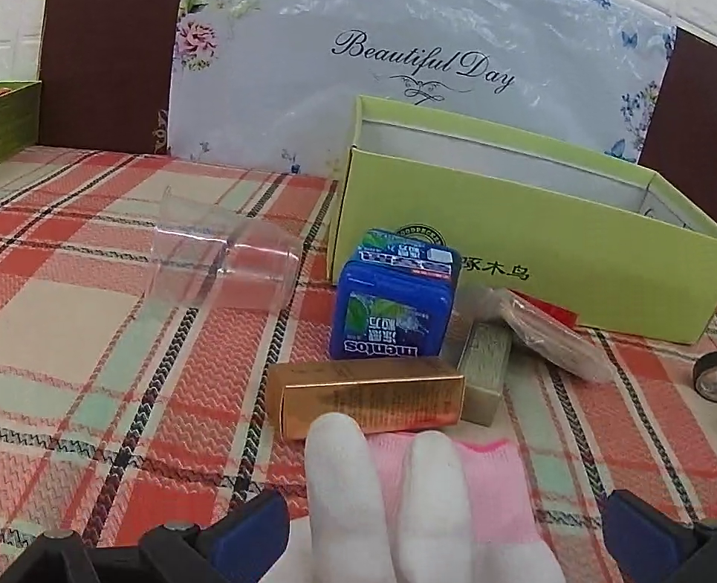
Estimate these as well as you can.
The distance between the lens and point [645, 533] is 9.7 centimeters.
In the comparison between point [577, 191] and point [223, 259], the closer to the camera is point [223, 259].
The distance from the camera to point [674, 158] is 50.9 centimeters.
